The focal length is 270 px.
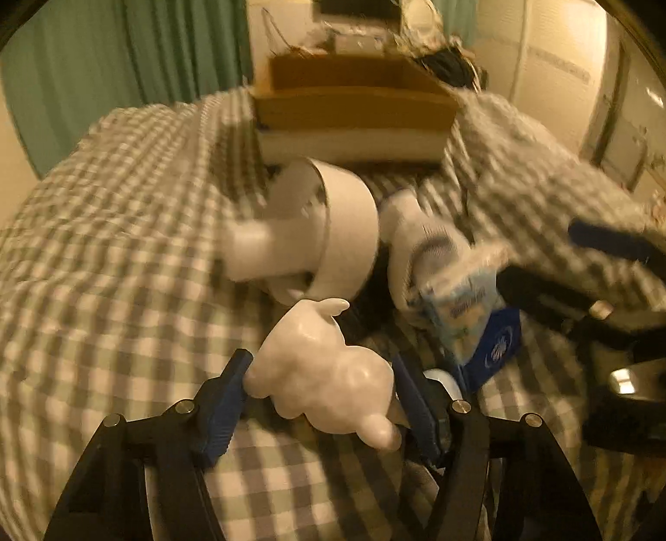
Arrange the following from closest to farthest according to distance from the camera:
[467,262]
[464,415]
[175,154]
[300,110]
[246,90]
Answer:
1. [464,415]
2. [467,262]
3. [300,110]
4. [175,154]
5. [246,90]

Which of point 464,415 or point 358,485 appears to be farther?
point 358,485

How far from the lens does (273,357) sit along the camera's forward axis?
3.58 inches

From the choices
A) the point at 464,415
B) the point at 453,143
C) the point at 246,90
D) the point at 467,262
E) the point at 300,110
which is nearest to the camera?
the point at 464,415

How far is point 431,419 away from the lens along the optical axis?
6.9cm

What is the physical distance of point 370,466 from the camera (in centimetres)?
9.7

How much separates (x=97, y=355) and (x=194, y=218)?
0.475ft

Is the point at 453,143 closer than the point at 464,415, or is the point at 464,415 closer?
the point at 464,415

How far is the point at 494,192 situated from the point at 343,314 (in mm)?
185

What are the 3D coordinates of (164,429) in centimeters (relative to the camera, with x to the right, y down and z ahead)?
(-4.9, 4.5, 5.6)

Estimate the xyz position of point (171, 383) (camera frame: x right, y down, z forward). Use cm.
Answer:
(-6.6, 4.6, 8.8)

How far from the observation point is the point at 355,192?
0.123m

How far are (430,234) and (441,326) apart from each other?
0.048 m

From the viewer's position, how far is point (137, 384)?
7.8 centimetres

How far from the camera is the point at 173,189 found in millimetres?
195

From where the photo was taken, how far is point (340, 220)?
4.39 inches

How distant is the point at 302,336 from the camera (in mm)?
93

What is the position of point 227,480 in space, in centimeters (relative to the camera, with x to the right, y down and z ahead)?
(-3.8, 7.6, 6.9)

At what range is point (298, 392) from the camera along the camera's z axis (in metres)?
0.091

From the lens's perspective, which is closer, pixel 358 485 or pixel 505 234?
pixel 358 485

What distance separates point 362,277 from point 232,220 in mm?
152

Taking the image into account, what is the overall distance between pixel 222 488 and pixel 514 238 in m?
0.246

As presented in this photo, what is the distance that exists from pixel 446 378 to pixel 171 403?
13.4cm
